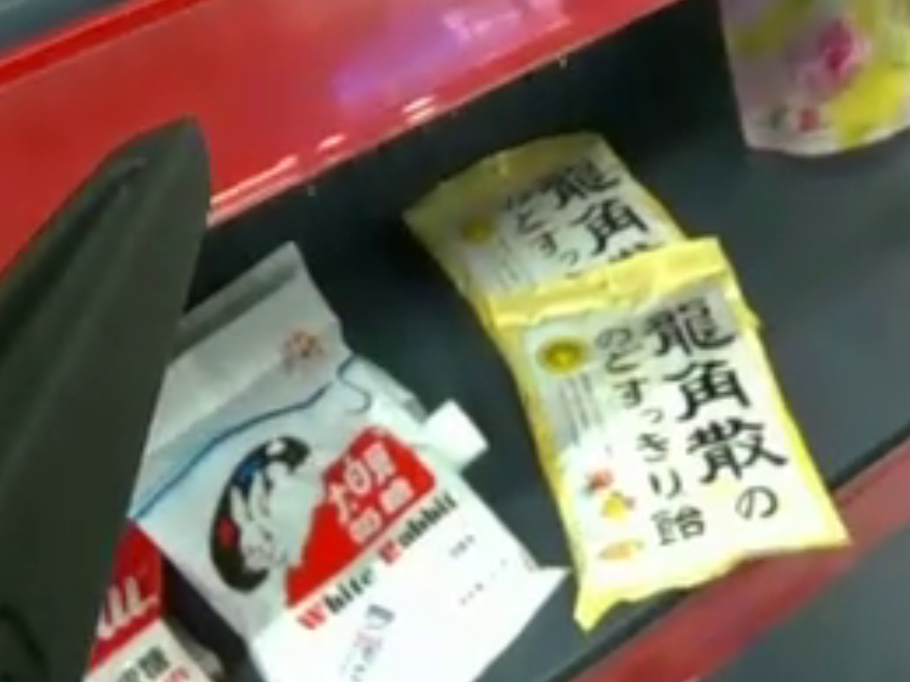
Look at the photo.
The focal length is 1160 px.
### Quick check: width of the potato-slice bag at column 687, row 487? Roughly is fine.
Probably around 5 inches.

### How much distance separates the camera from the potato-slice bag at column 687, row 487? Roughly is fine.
I'd estimate 22 inches.

